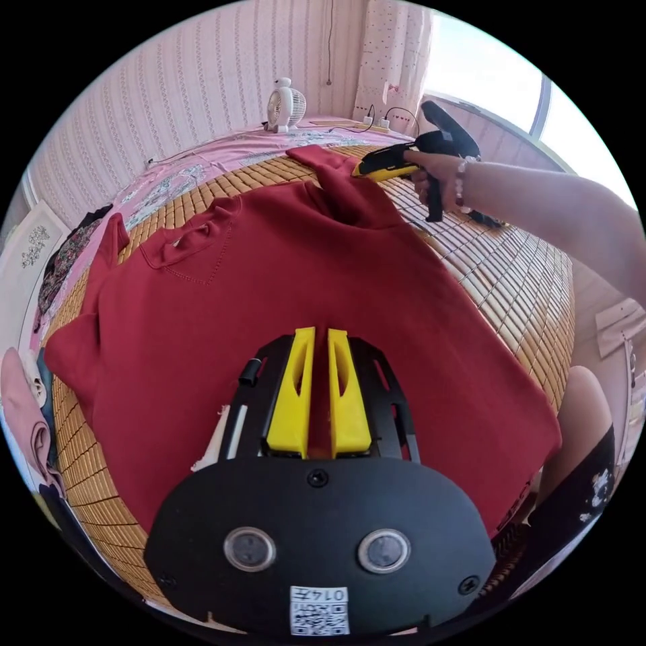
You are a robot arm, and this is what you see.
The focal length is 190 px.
Depth comparison between the spot at <278, 310> and the spot at <358, 223>: which is farther?
The spot at <358, 223>.
How far is the spot at <212, 235> from me, looking through this camera? Round it.
0.23 meters.
Is it more than 0.2 meters from the camera to the spot at <468, 246>?
Yes.
Depth estimate for the red long sleeve seen at <282, 296>, please. Round it.
0.20 meters.
Say the depth of the spot at <271, 174>. Round it.
0.36 meters.
